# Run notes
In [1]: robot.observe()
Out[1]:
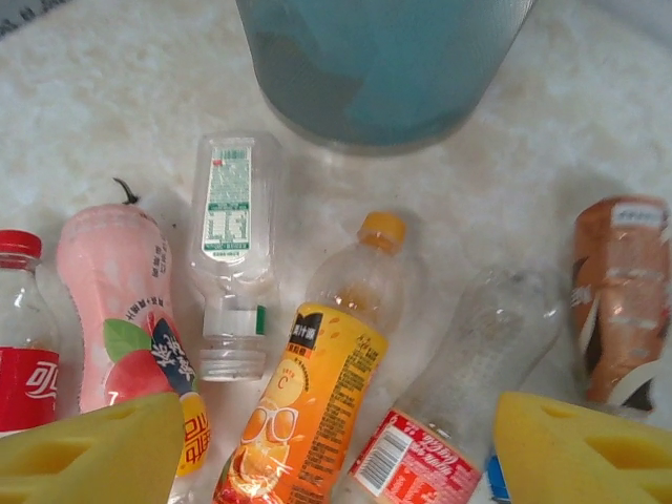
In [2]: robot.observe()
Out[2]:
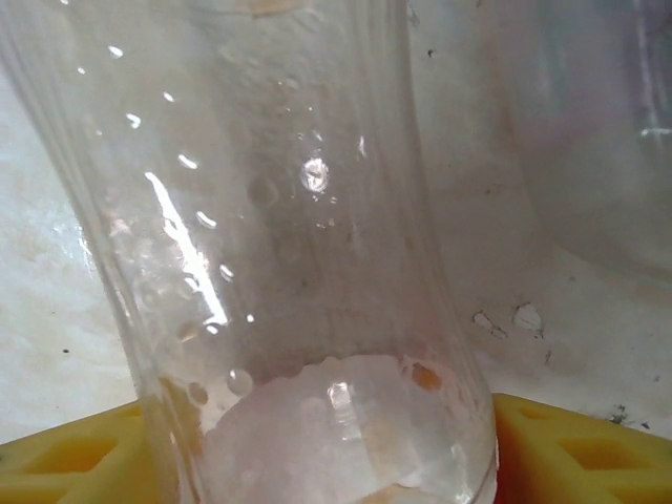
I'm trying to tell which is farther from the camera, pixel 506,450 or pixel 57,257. pixel 57,257
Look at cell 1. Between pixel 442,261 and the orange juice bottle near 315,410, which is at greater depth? pixel 442,261
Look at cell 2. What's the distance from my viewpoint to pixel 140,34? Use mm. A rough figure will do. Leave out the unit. 92
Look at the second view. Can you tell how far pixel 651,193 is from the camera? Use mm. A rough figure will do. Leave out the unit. 94
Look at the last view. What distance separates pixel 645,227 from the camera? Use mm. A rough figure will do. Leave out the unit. 96
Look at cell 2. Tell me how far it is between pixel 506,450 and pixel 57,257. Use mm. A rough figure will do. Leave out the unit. 116
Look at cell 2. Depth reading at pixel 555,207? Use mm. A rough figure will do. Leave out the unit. 96
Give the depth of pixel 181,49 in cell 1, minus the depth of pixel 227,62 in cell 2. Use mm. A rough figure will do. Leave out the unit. 299
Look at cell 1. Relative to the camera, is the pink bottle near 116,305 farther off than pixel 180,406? Yes
